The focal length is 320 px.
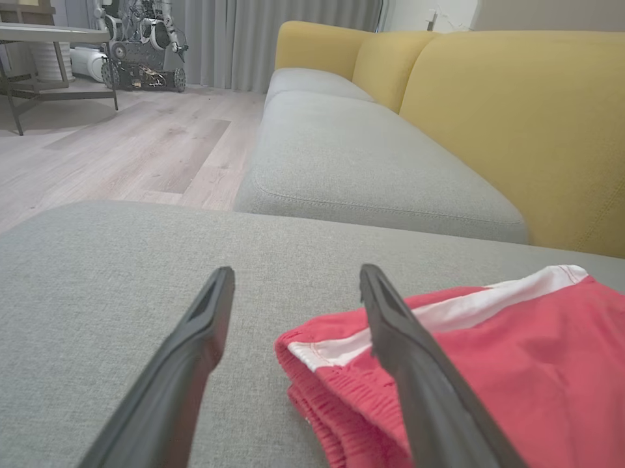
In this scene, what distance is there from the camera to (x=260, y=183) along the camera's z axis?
0.570 m

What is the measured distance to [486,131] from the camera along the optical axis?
2.783 ft

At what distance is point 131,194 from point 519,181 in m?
1.177

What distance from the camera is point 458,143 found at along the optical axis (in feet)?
3.185

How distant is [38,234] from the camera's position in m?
0.300

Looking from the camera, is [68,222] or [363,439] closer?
[363,439]

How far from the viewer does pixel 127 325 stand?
212mm

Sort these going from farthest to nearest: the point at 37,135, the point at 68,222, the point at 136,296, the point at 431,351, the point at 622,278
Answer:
1. the point at 37,135
2. the point at 622,278
3. the point at 68,222
4. the point at 136,296
5. the point at 431,351

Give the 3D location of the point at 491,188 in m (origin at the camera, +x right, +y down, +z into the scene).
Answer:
(0.377, -0.097, 0.693)

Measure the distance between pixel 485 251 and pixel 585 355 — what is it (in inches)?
7.04

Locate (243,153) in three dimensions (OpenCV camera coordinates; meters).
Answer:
(-0.370, -0.432, 1.699)

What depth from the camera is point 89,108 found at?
198.2 cm

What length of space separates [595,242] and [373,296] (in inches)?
26.59

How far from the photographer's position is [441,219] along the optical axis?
570 millimetres

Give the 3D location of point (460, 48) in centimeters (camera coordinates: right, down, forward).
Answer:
(47.6, -60.0, 105.9)

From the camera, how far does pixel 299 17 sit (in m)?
3.126

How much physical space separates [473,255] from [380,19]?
3418 mm

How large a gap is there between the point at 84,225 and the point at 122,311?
15.6 cm

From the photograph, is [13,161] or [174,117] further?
[174,117]

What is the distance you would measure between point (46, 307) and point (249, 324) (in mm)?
150

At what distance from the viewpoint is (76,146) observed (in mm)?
1431

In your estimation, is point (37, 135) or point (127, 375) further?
point (37, 135)

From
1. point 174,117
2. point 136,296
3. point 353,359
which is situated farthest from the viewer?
point 174,117
